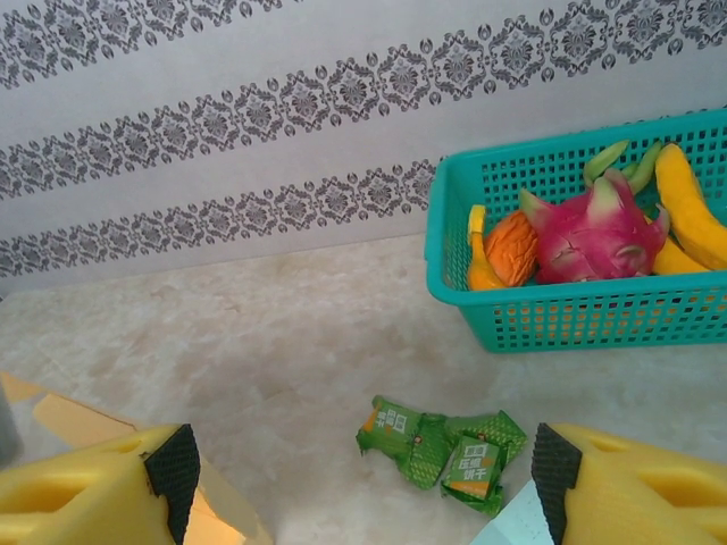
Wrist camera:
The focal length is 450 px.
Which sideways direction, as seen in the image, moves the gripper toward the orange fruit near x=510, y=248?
Right.
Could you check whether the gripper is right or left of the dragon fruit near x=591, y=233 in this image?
Left.
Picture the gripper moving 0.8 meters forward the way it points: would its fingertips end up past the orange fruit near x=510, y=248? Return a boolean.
True
